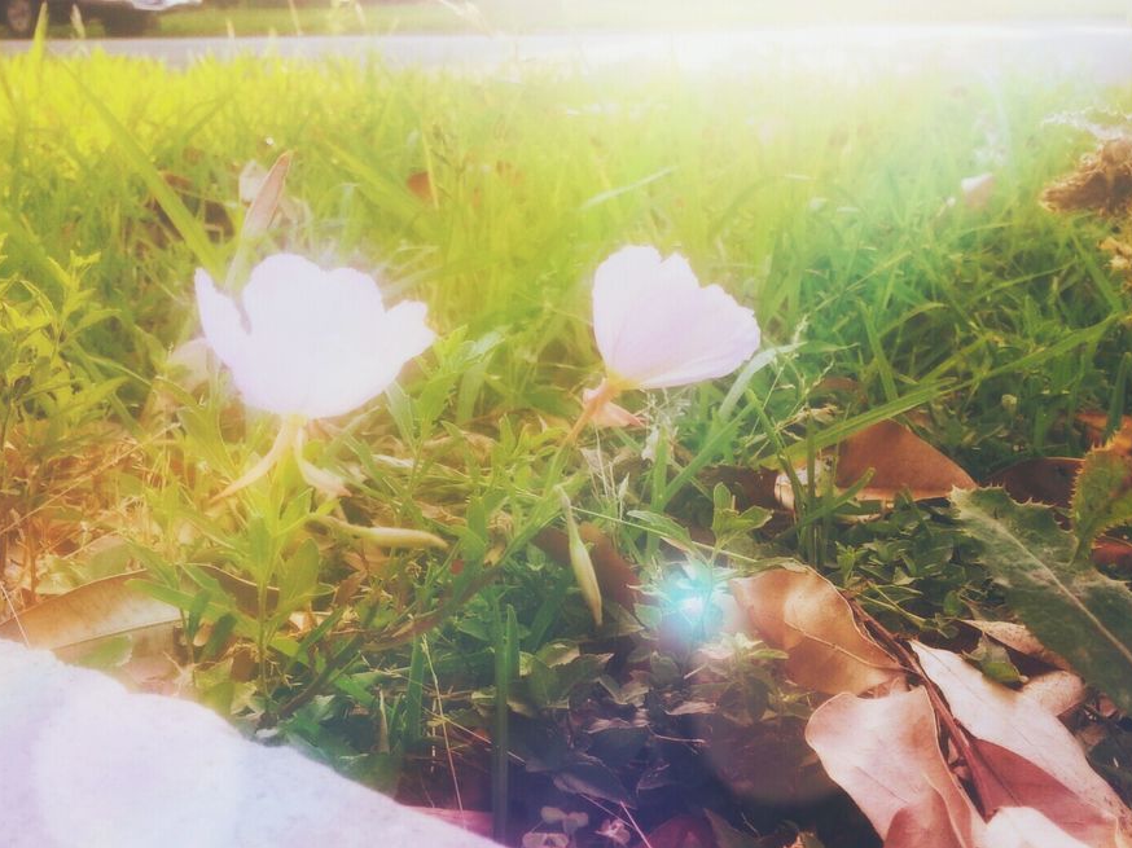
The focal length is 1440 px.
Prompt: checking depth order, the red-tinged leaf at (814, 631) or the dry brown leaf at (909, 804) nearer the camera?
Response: That's the dry brown leaf.

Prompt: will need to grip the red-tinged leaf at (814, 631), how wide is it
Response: Around 19 mm across.

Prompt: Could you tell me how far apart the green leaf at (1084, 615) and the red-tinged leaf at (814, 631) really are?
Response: Roughly 53 mm in a straight line.

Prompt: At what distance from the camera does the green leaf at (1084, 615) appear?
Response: Somewhere near 255 mm.

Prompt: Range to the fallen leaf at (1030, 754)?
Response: Approximately 260 mm.

